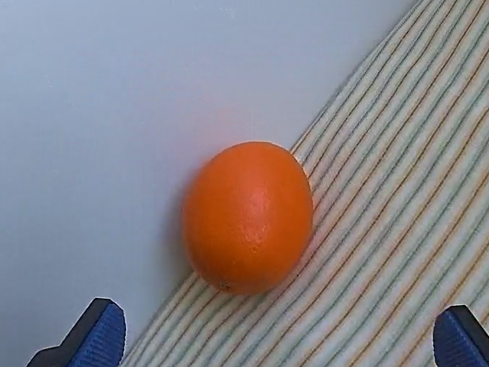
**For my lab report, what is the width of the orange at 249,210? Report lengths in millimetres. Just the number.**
59

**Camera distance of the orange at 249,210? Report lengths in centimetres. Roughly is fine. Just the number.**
19

